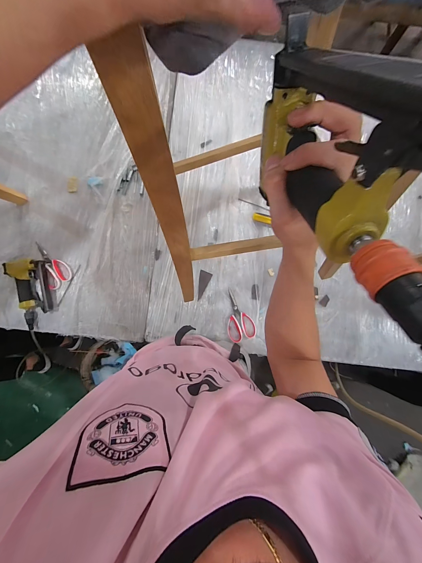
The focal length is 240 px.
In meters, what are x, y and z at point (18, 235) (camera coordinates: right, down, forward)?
(-0.688, -0.165, 0.840)

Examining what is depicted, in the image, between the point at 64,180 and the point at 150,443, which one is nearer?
the point at 150,443

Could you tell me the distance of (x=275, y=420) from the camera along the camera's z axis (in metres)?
0.26

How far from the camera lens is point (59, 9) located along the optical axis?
123 millimetres

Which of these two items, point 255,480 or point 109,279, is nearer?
point 255,480

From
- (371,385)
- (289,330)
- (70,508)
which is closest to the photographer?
(70,508)

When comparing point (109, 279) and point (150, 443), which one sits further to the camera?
point (109, 279)

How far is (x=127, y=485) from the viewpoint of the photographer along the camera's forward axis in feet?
0.52

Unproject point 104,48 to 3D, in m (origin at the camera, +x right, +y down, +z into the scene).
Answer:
(-0.089, -0.195, 0.197)

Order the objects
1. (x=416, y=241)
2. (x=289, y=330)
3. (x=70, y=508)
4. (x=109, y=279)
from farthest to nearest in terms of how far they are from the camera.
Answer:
1. (x=416, y=241)
2. (x=109, y=279)
3. (x=289, y=330)
4. (x=70, y=508)

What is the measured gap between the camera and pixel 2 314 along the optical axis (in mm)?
816

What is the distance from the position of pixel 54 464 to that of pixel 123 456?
45mm

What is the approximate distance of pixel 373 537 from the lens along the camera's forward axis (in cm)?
17.7

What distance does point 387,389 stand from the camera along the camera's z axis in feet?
4.82

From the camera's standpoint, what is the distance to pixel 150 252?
83.4cm

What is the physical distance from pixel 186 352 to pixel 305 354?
20.5 cm

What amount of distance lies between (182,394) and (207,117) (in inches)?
38.18

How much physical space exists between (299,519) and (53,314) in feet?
2.97

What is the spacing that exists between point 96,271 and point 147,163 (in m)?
0.62

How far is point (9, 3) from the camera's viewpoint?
0.12m

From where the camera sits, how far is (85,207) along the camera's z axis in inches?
33.58

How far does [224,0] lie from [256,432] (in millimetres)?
350

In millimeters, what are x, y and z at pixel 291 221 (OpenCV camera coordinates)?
(75, -56, 219)
